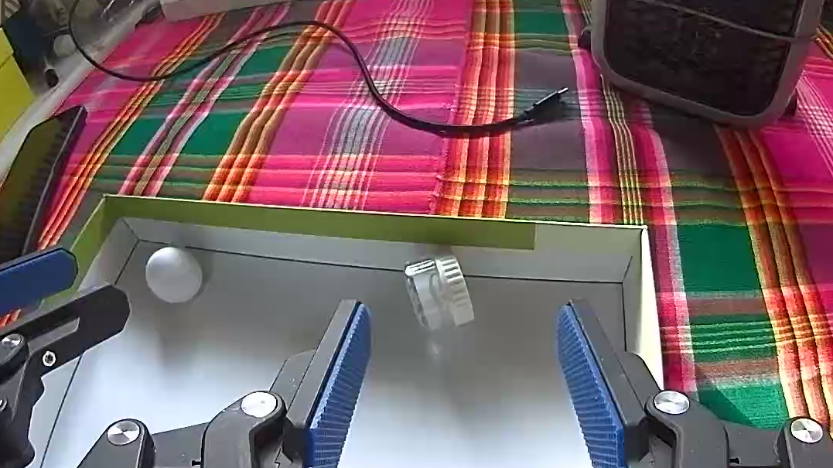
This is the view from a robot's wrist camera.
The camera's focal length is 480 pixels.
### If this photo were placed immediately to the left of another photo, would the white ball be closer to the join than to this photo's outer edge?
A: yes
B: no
B

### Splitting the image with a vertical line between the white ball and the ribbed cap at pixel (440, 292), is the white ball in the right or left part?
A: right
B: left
B

